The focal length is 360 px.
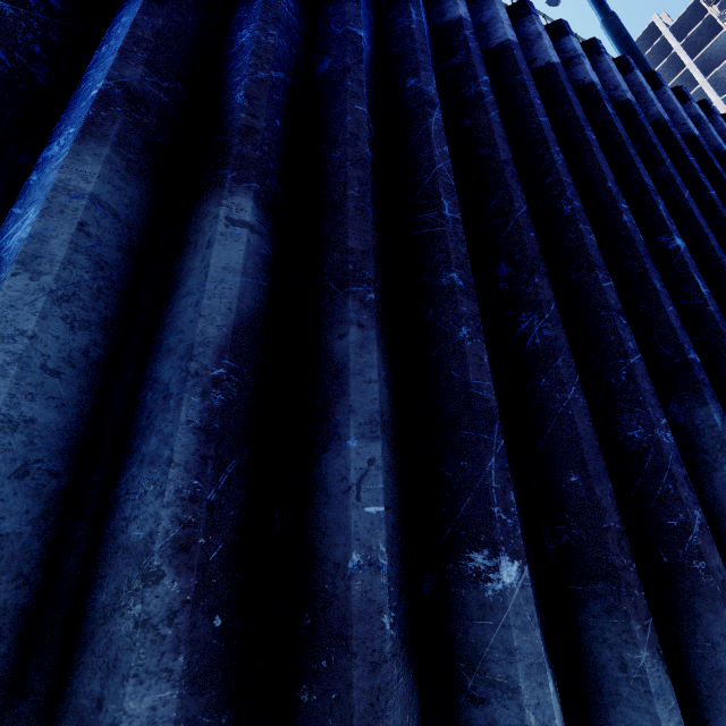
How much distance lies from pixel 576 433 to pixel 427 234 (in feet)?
3.73

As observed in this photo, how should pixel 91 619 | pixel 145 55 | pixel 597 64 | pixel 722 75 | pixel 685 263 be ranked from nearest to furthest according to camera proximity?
1. pixel 91 619
2. pixel 145 55
3. pixel 685 263
4. pixel 597 64
5. pixel 722 75

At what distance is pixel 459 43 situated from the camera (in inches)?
113

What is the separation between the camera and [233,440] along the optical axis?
108 centimetres

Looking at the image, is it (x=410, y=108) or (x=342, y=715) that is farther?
(x=410, y=108)

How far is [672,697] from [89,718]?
1662mm

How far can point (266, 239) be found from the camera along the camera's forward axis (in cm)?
145

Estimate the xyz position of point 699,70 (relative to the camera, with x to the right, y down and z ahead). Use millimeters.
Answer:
(41232, -35809, 44500)

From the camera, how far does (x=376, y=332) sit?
4.50 feet

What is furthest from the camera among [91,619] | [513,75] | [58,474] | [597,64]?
[597,64]

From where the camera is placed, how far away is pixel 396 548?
112 centimetres

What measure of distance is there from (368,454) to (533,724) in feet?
2.80

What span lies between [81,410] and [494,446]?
4.38 feet

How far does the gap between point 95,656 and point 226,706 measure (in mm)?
325

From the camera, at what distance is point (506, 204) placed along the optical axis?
210cm

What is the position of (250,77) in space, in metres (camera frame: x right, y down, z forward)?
(-0.54, -1.36, 1.73)

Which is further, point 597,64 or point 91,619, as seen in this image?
point 597,64

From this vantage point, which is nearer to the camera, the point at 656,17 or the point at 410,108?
the point at 410,108

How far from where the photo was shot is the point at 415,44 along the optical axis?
2498 mm

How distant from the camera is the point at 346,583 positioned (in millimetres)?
996

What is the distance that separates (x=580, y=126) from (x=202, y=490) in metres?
3.71

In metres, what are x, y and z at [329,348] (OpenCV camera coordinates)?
(-0.12, -0.05, 1.33)

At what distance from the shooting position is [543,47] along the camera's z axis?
346cm
